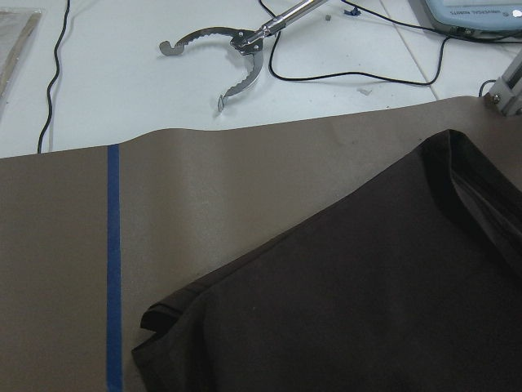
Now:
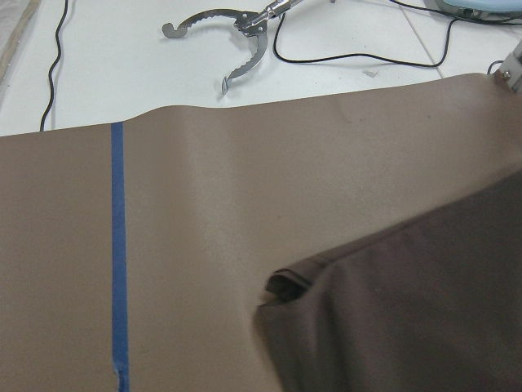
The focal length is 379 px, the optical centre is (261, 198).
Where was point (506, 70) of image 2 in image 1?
[496, 94]
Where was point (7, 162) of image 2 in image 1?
[5, 184]
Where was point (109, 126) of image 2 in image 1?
[106, 148]
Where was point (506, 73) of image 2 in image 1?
[495, 97]
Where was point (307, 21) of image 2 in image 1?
[302, 39]
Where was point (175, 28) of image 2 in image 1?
[172, 46]
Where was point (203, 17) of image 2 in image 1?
[200, 35]
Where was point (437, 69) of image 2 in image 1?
[430, 86]
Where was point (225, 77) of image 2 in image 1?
[221, 96]
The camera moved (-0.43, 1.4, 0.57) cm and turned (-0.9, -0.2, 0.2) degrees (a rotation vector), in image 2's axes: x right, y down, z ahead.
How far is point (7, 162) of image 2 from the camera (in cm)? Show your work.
In image 1: (5, 184)
Lens distortion: small
Without the rotation = (5, 184) rotated by (0.9, 0.2, -0.2) degrees = (7, 179)
Parallax in y = 179 - 162 = 17 px
Pixels from centre = 179 - 198 = -19 px
Depth = (focal length * move down - pixels from centre * move ahead) / parallax = (379 * 1.4 - (-19) * 0.57) / 17 = (530.6 - (-10.83)) / 17 = 541.43 / 17 = 31.8 cm
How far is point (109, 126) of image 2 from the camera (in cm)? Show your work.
In image 1: (106, 148)
Lens distortion: small
Without the rotation = (106, 148) rotated by (0.9, 0.2, -0.2) degrees = (107, 143)
Parallax in y = 143 - 126 = 17 px
Pixels from centre = 143 - 198 = -55 px
Depth = (focal length * move down - pixels from centre * move ahead) / parallax = (379 * 1.4 - (-55) * 0.57) / 17 = (530.6 - (-31.35)) / 17 = 561.95 / 17 = 33.1 cm
